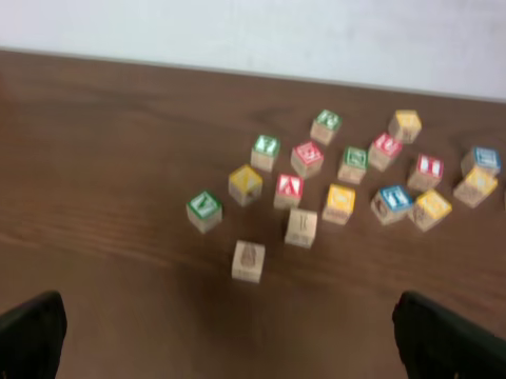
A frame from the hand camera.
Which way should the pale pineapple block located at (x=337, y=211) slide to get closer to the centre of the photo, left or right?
left

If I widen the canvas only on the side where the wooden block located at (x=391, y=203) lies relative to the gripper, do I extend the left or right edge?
right

